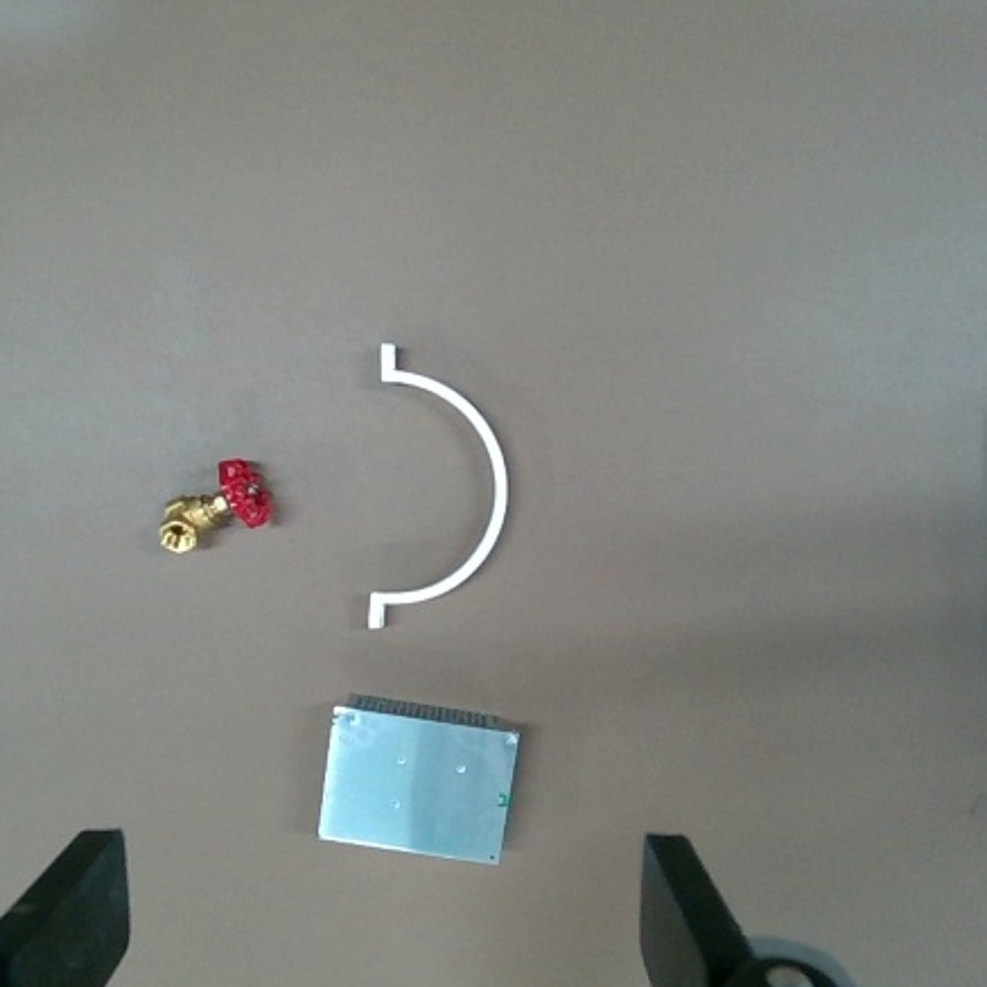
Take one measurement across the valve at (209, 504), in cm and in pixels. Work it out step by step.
Physical size ≈ 7.6 cm
Edge pixels: (163, 520), (266, 485)
Apparent size = √((266 − 163)² + (520 − 485)²) = 109 px
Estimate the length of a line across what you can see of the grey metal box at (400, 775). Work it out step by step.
Physical size ≈ 13.0 cm
Edge pixels: (329, 765), (512, 793)
Apparent size = √((512 − 329)² + (793 − 765)²) = 185 px
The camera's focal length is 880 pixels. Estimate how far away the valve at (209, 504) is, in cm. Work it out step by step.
Distance from the camera = focal length × physical size ÷ apparent size = 880 × 7.6 ÷ 109 = 61.4 cm
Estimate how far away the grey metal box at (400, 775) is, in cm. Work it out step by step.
Distance from the camera = focal length × physical size ÷ apparent size = 880 × 13.0 ÷ 185 = 61.8 cm
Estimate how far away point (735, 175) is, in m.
0.60
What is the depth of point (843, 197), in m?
0.60
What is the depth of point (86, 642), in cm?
65.0
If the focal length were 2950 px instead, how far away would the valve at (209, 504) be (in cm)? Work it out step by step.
Distance from the camera = focal length × physical size ÷ apparent size = 2950 × 7.6 ÷ 109 = 205.7 cm
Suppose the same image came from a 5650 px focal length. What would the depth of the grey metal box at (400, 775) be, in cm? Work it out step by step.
Distance from the camera = focal length × physical size ÷ apparent size = 5650 × 13.0 ÷ 185 = 397.0 cm
